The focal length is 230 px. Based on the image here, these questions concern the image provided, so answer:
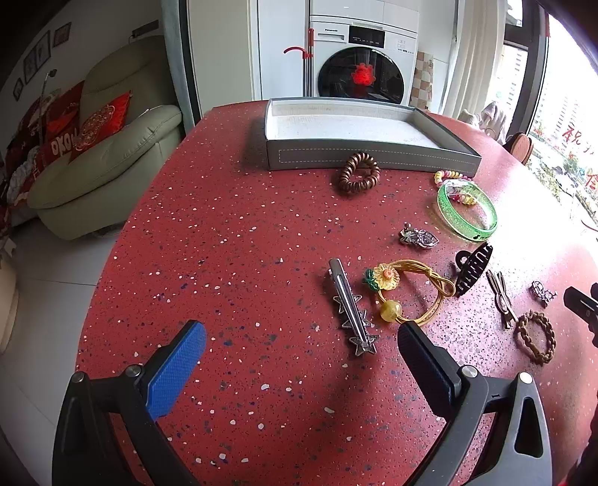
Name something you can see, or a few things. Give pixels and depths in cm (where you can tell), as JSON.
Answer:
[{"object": "green bangle", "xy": [467, 209]}, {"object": "sofa", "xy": [108, 164]}, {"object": "silver charm", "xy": [418, 235], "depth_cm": 17.1}, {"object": "washing machine", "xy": [362, 63], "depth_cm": 88.3}, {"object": "silver star hair clip", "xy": [351, 308], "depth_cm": 13.2}, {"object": "red speckled table", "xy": [232, 232], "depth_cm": 18.3}]

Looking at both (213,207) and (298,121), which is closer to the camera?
(213,207)

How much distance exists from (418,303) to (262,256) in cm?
11.6

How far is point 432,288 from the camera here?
14.7cm

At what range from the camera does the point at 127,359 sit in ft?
0.370

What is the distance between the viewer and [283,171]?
0.238 metres

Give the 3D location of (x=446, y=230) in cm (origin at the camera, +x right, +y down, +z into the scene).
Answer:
(13.5, -2.3, 18.4)

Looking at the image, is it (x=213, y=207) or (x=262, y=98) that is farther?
(x=262, y=98)

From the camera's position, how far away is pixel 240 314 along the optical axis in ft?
0.455

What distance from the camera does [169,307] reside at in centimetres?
14.1

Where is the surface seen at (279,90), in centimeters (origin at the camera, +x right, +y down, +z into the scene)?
(-12.7, -93.4, 105.6)

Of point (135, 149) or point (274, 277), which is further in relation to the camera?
point (135, 149)

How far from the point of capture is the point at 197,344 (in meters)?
0.098

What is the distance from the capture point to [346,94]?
3.428ft

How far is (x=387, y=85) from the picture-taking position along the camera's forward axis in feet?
3.199

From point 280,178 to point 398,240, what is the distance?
0.132 meters

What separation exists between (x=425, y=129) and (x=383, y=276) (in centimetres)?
36.9

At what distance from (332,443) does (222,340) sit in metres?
0.087
